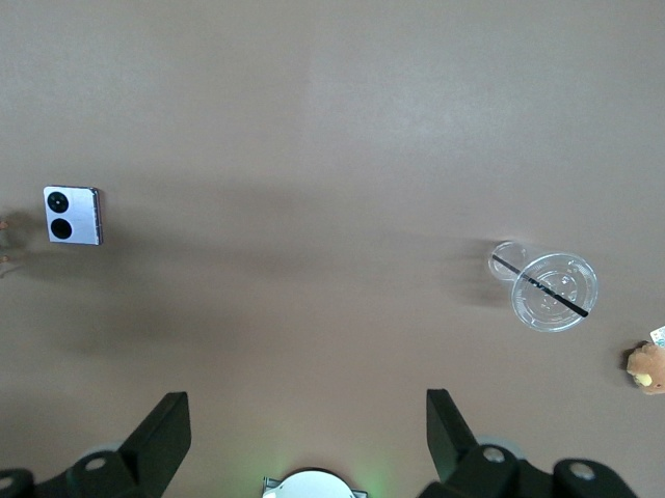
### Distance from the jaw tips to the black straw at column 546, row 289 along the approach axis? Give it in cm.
32.0 centimeters along the approach axis.

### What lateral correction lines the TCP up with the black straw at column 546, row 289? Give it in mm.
Should be 271 millimeters to the right.

